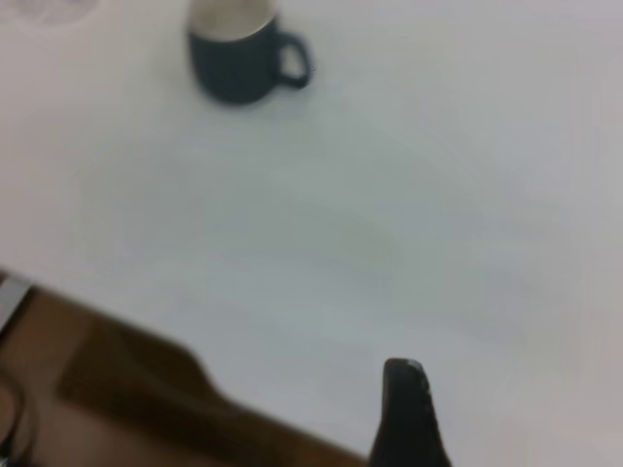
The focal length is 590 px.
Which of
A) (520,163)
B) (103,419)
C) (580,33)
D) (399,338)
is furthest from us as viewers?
(103,419)

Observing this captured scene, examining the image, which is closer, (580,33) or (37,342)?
(580,33)

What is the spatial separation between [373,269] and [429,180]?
107 mm

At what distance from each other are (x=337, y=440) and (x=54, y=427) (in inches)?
38.52

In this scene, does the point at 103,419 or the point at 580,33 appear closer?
the point at 580,33

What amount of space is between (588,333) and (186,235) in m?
0.35

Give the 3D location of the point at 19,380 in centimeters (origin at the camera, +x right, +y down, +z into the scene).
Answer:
(-61.4, 30.6, 128.3)

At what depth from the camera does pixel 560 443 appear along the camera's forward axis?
0.45m

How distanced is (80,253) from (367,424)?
0.29 metres

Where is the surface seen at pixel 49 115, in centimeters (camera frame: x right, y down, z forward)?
(-25.6, -12.3, 59.6)

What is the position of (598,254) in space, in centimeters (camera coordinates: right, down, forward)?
(25.4, 1.4, 52.1)

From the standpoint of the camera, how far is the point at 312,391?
0.47m

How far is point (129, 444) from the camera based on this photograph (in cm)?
121.1

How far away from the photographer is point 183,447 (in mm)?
1204

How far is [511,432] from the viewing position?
18.02 inches

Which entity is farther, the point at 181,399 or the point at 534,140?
the point at 181,399

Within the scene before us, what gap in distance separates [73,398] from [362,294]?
0.97m

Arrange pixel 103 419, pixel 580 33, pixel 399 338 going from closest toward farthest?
pixel 399 338 < pixel 580 33 < pixel 103 419

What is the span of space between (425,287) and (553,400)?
0.430 feet

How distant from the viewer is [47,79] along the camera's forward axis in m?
0.62

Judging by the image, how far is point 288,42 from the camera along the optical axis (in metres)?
0.55

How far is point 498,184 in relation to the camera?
553 mm

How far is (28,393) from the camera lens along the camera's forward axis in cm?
127.1
